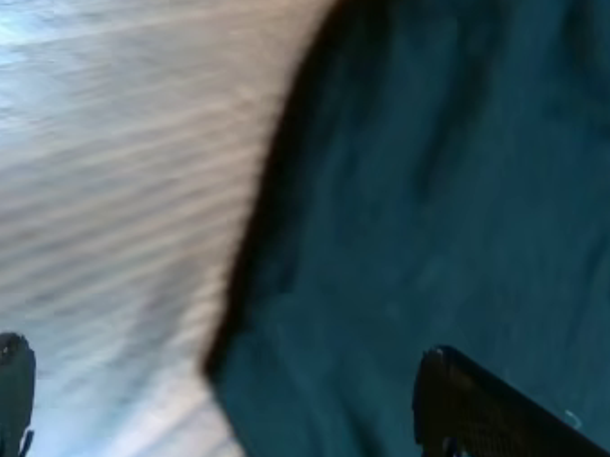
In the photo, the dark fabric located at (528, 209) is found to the right of the gripper.
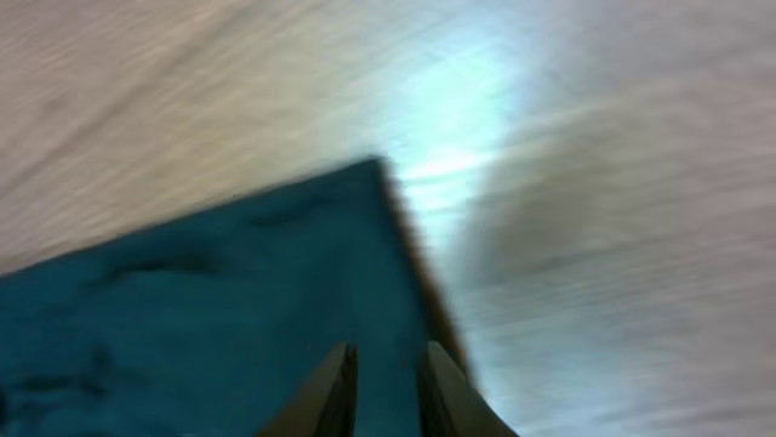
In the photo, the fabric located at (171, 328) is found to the left of the gripper.
